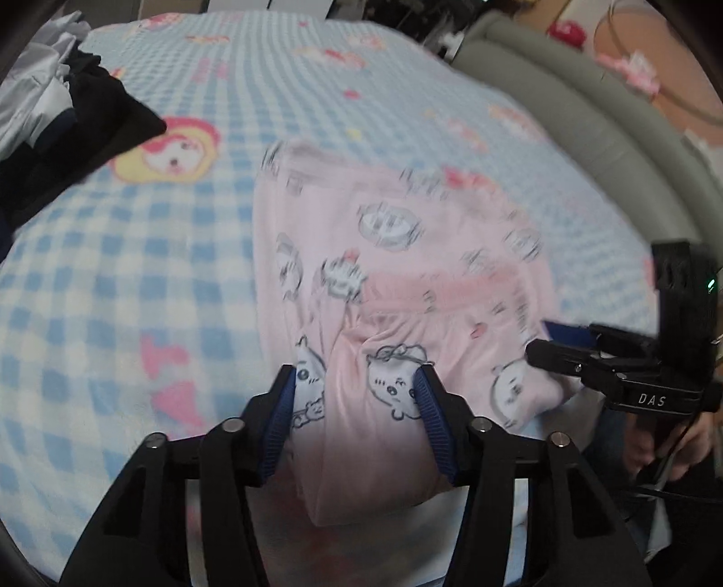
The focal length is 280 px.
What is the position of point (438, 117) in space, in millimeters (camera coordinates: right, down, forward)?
(134, -308, 379)

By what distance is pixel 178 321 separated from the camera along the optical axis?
10.1cm

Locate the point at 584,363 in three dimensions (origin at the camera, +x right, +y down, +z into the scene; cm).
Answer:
(13.1, 3.6, 11.9)

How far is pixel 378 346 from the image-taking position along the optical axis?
130mm

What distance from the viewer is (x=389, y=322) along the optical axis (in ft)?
0.457

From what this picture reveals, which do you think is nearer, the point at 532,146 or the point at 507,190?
the point at 507,190

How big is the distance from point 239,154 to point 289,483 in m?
0.198

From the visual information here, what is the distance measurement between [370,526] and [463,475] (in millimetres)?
68

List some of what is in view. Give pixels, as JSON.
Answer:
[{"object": "checked bed blanket", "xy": [113, 271]}]

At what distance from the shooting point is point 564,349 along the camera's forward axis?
0.133m

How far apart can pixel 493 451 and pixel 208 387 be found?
10.4 centimetres

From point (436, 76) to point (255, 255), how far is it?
76.9 cm

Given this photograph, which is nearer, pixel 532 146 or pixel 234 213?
pixel 234 213

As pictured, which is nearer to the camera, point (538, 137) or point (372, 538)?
point (372, 538)

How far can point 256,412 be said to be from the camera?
79 millimetres

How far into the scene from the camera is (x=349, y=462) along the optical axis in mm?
101

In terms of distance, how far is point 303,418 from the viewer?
10.6 cm

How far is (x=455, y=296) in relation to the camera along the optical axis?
0.537 feet
